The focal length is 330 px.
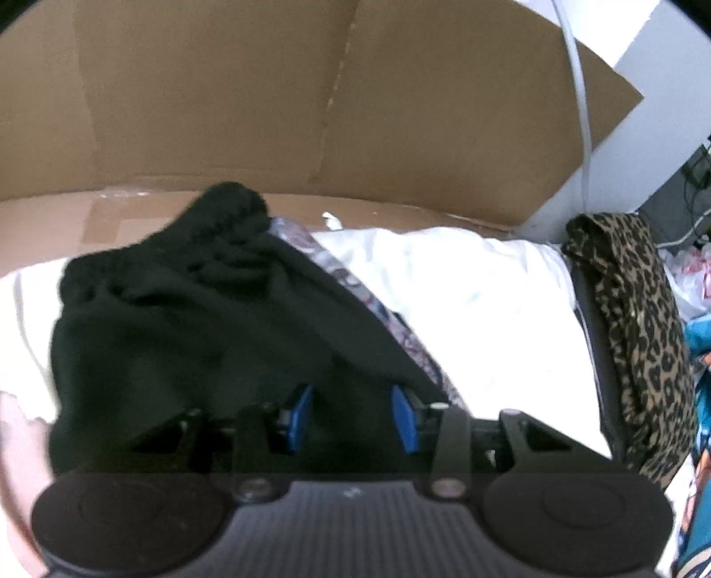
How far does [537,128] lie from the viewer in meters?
0.213

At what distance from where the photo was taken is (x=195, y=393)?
0.482 feet

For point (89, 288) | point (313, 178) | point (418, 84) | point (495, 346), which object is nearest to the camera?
point (89, 288)

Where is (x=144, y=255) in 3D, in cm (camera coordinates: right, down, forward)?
(-12.5, -3.4, 16.7)

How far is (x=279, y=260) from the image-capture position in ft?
0.599

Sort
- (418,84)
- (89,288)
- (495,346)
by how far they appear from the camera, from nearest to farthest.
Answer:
(89,288)
(418,84)
(495,346)

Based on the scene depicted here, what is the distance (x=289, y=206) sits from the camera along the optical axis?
27.2 cm

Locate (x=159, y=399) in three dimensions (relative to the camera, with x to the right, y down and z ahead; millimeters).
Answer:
(-96, 43, 138)

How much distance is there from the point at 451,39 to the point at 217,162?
0.709 feet

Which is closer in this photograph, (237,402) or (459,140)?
(237,402)

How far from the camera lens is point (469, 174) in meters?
0.272

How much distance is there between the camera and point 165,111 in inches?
7.88

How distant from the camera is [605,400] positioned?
23.3 centimetres

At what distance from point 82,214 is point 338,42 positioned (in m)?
0.262

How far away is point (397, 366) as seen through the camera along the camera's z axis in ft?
0.545

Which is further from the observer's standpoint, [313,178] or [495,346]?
[313,178]

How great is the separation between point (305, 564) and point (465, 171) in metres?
0.305

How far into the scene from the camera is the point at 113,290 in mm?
152

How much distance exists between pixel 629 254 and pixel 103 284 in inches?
17.14

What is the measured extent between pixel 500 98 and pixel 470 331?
0.186m

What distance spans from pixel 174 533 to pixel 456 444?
0.069 metres

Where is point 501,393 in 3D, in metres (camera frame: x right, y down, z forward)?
(0.113, 0.061, 0.226)

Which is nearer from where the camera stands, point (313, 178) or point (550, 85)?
point (550, 85)
